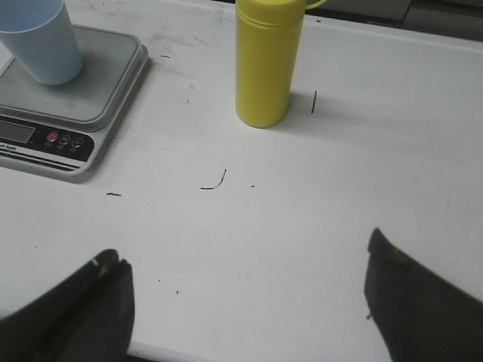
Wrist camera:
Input: Find the scale at (57,128) in the image. Is the bottle at (269,24) to the right or left of it?
Output: Right
Input: From the camera's viewpoint, is the gripper to the left of the cup at (35,45)?
Output: No
Input: Which way in the image, up or down, should the robot move the cup at (35,45) to put it at the scale at (57,128)?
Output: Down
Input: The bottle at (269,24) remains still. In the picture, must the scale at (57,128) travel down or up to get to it?
Output: Up
